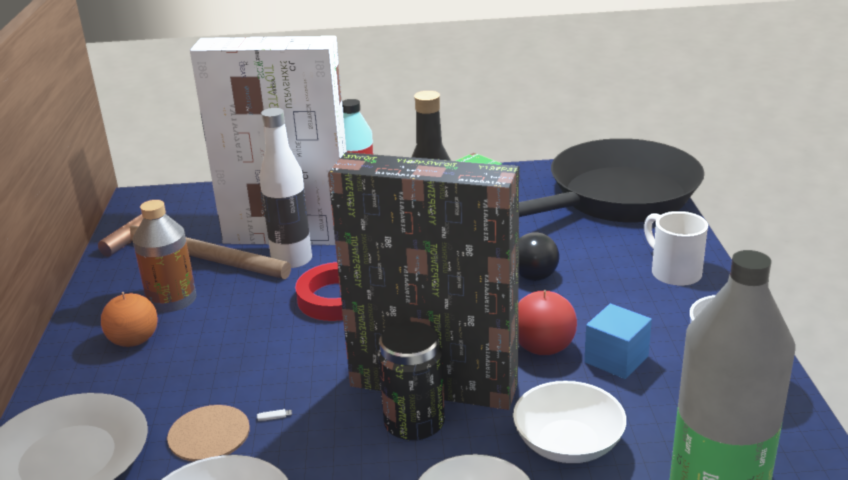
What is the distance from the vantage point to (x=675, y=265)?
1288 millimetres

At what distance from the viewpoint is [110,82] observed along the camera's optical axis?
4.867 m

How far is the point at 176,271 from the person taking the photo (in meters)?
1.277

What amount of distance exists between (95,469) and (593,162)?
3.110 feet

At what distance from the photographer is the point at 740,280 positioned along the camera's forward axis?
0.760 metres

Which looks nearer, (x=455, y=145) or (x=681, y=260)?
(x=681, y=260)

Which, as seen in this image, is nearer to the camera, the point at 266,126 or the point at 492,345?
the point at 492,345

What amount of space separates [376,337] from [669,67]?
3.939m

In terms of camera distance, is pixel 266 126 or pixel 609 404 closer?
pixel 609 404

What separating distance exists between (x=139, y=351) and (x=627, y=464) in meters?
0.626

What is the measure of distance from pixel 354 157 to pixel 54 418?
463mm

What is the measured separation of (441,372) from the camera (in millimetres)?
1031

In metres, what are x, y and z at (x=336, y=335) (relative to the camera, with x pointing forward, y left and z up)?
(1.235, 0.113, -0.124)

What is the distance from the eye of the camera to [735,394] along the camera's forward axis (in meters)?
0.778

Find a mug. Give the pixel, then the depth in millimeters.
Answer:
[677, 250], 1276 millimeters

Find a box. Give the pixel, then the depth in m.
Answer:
(239,128), 1.357 m

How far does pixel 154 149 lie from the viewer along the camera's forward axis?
4.102 m

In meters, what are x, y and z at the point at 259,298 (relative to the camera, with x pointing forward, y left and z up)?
(1.320, 0.228, -0.081)

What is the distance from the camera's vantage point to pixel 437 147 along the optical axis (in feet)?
3.787
